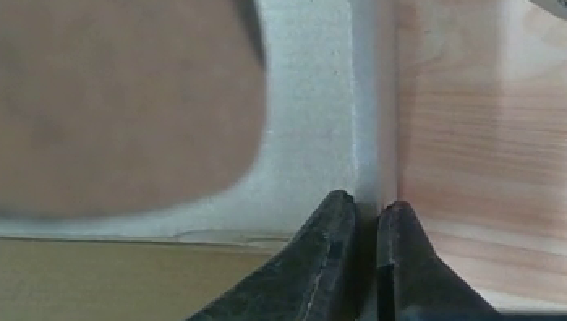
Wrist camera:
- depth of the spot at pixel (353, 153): 17.5 cm
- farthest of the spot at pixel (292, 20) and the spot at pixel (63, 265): the spot at pixel (63, 265)
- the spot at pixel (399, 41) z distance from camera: 17.2 cm
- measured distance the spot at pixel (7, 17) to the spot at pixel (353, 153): 10.4 cm
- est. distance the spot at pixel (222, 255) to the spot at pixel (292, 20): 6.8 cm
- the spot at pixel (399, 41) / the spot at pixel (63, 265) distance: 11.5 cm
